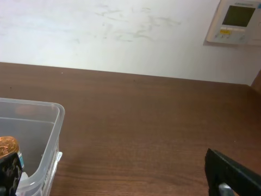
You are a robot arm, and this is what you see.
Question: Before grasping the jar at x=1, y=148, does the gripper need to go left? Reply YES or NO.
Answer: YES

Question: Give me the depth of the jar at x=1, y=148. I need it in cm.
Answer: 23.4

